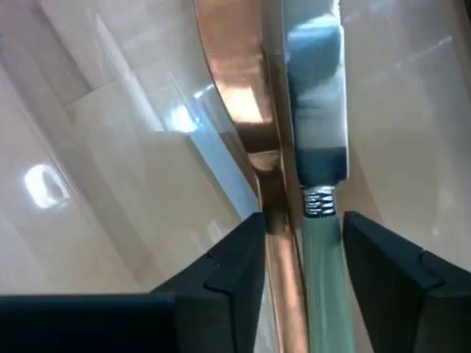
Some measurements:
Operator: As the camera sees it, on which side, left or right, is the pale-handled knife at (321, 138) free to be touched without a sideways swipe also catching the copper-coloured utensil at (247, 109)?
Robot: right
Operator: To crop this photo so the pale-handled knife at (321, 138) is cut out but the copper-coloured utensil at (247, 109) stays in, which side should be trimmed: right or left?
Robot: right
